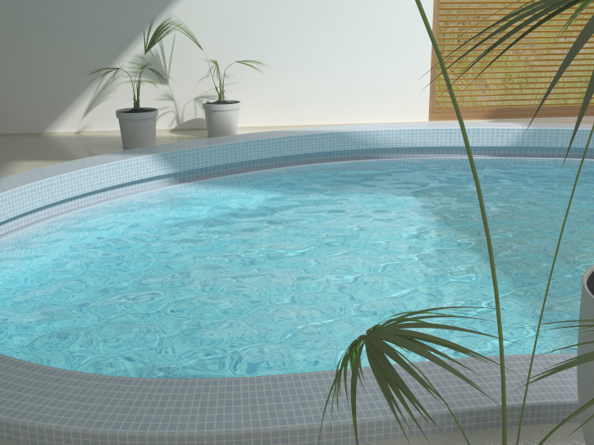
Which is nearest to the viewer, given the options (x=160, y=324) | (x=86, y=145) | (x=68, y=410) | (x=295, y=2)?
(x=68, y=410)

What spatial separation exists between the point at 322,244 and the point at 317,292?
2.87ft

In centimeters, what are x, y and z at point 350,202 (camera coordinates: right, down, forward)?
(46, -18, 620)

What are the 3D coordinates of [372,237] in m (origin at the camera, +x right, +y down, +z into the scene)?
(0.55, 0.11, 5.27)

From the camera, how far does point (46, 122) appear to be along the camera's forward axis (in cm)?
801

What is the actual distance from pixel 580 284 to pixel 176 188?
12.2ft

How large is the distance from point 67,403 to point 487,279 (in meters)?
2.80

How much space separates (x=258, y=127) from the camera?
8323mm

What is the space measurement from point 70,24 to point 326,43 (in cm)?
279

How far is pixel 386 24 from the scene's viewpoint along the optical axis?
26.9ft

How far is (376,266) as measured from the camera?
468cm

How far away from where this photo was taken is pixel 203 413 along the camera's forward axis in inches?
94.5

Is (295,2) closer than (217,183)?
No

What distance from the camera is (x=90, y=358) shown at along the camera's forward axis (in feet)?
11.5

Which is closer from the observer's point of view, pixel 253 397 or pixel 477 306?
pixel 253 397

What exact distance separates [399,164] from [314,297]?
373 centimetres

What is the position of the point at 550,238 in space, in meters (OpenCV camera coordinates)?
(1.82, 0.11, 5.22)

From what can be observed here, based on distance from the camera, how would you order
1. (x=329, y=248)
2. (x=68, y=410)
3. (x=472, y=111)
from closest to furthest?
(x=68, y=410) → (x=329, y=248) → (x=472, y=111)

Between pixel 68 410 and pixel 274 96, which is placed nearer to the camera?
pixel 68 410

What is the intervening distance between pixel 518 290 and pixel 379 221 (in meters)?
1.56

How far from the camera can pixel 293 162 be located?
7626 millimetres

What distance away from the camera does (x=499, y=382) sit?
8.47 ft

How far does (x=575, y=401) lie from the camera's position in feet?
8.06
